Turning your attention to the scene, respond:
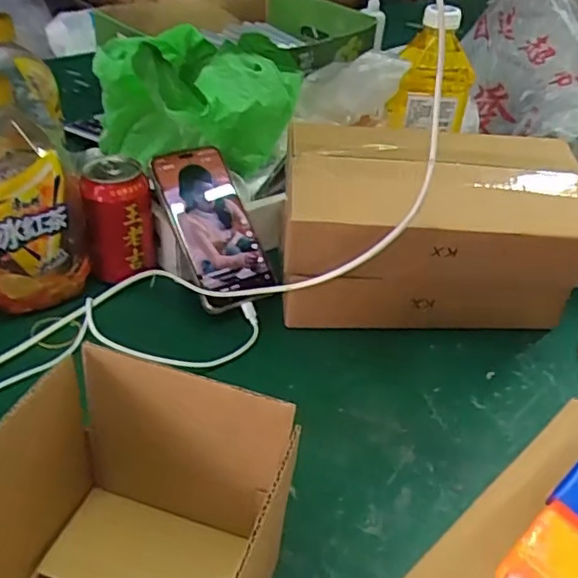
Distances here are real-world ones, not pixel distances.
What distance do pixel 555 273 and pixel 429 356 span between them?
131 mm

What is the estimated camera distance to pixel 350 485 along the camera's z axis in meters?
0.435

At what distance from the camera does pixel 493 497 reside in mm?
356

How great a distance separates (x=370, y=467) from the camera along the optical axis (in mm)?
448

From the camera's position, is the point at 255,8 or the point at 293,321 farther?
the point at 255,8

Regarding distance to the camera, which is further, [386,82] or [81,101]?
[81,101]

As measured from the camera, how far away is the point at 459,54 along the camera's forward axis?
0.709 metres

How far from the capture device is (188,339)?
1.912 ft

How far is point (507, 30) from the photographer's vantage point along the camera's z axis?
0.852 metres

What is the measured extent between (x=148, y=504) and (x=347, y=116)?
19.77 inches

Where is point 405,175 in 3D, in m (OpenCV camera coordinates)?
(0.099, -0.096, 0.506)

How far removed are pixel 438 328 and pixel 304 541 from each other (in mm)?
261

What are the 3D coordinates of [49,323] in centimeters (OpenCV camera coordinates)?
(-22.1, 3.1, 55.1)

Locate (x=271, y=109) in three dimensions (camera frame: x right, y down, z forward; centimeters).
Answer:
(-1.7, -17.4, 57.9)

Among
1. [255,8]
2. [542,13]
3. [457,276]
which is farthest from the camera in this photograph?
[255,8]

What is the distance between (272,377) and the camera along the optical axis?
0.514 m

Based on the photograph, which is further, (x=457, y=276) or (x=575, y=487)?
(x=457, y=276)

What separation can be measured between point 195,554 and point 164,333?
255mm

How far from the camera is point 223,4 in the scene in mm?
1137

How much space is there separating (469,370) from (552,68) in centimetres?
54.4

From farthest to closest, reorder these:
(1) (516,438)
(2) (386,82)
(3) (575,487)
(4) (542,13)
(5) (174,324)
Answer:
(4) (542,13) → (2) (386,82) → (5) (174,324) → (1) (516,438) → (3) (575,487)

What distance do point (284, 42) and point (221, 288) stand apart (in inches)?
31.18

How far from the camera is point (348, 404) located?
0.499 metres
